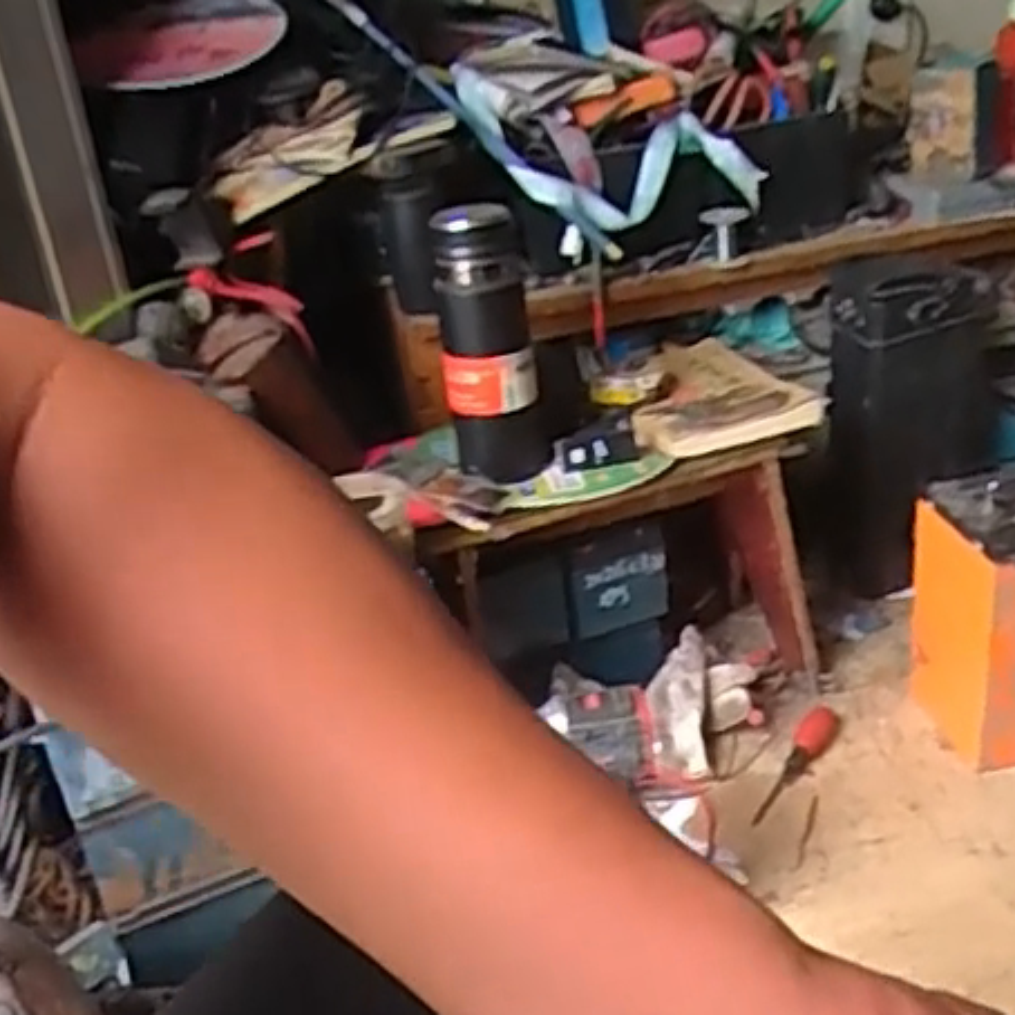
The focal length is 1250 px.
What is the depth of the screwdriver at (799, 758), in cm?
118.0
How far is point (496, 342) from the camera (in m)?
1.058
